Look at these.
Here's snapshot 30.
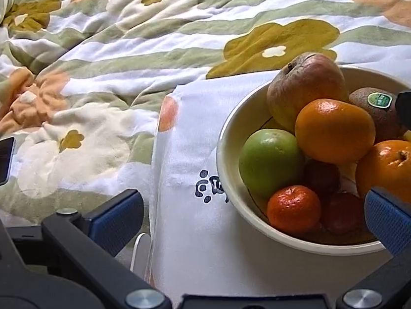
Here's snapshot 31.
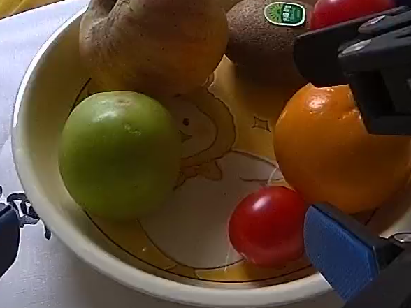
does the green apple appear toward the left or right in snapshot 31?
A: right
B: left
B
